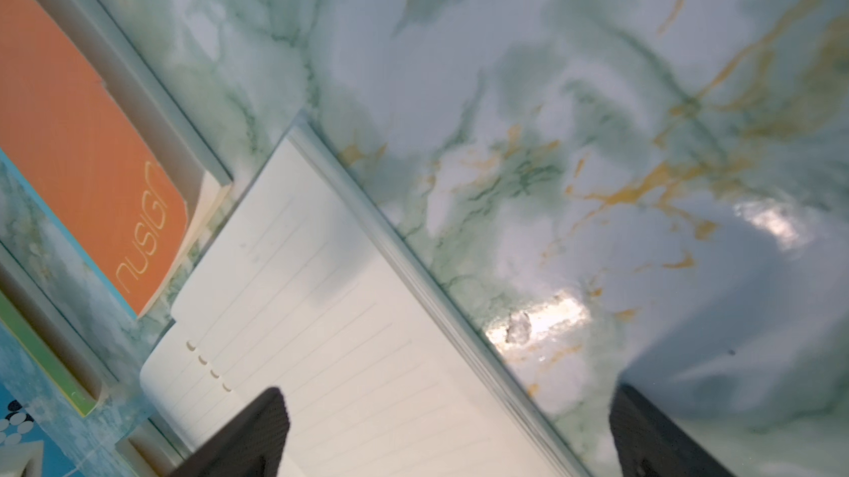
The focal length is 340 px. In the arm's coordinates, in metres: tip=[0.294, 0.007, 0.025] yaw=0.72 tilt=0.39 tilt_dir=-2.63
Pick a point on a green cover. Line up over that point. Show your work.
Green cover: pixel (60, 376)
Spot straight below the gripper: (458, 357)
Gap right in the picture ≈ -0.357 m
Gap up in the picture ≈ -0.147 m
Picture right, in the arm's axes = (cos(yaw), sin(yaw)) = (cos(0.72), sin(0.72)) = (0.752, 0.659)
Picture up, in the arm's axes = (-sin(yaw), cos(yaw)) = (-0.659, 0.752)
Move = gap right * picture right + gap up * picture up = -0.357 * (0.752, 0.659) + (-0.147) * (-0.659, 0.752) = (-0.172, -0.346) m
New position = tip + move = (0.294, 0.007) + (-0.172, -0.346) = (0.122, -0.339) m
Distance to move = sqrt((-0.172)^2 + (-0.346)^2) = 0.386 m
Already lined up (within 0.02 m)? 0.386 >= 0.02, so no
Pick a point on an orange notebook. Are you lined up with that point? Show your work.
Orange notebook: pixel (64, 131)
Spot straight below the gripper: (458, 357)
Gap right in the picture ≈ -0.187 m
Gap up in the picture ≈ 0.059 m
Picture right, in the arm's axes = (cos(yaw), sin(yaw)) = (cos(0.72), sin(0.72)) = (0.752, 0.659)
Picture up, in the arm's axes = (-sin(yaw), cos(yaw)) = (-0.659, 0.752)
Move = gap right * picture right + gap up * picture up = -0.187 * (0.752, 0.659) + 0.059 * (-0.659, 0.752) = (-0.180, -0.079) m
New position = tip + move = (0.294, 0.007) + (-0.180, -0.079) = (0.114, -0.072) m
Distance to move = sqrt((-0.180)^2 + (-0.079)^2) = 0.197 m
Lined up (within 0.02 m)? 0.197 >= 0.02, so no
